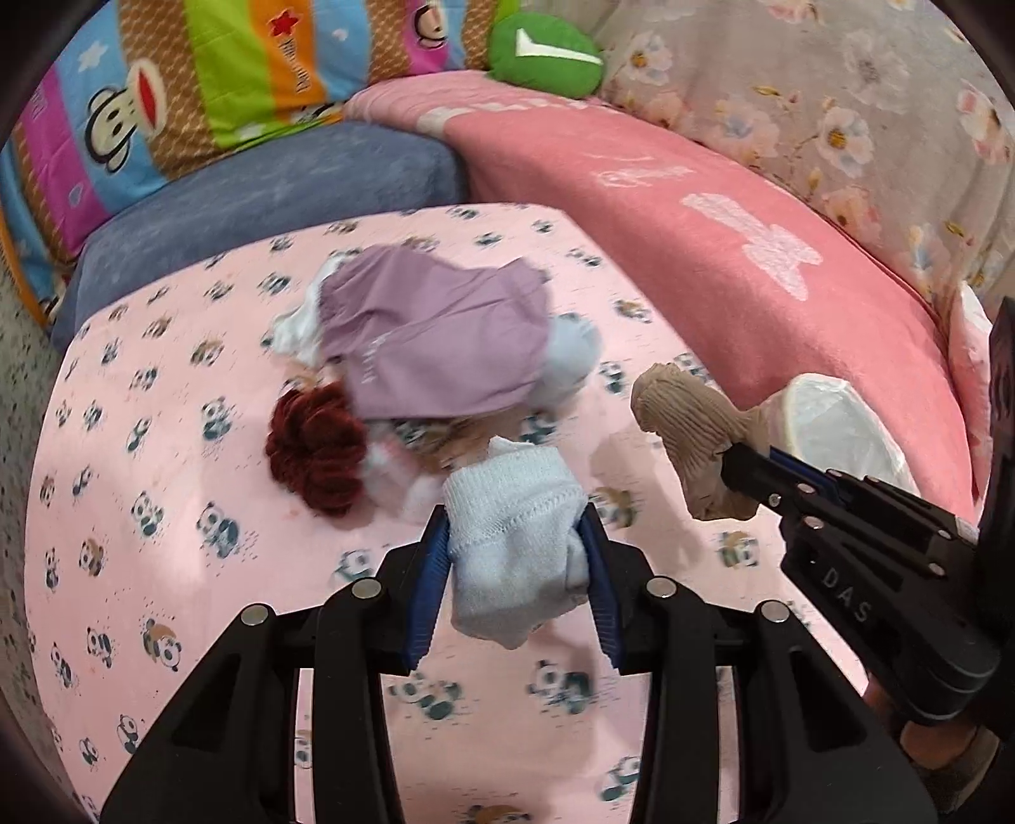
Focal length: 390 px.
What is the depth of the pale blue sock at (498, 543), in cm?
10.5
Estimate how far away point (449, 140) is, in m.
0.569
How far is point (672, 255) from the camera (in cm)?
42.1
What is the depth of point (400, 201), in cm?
56.5
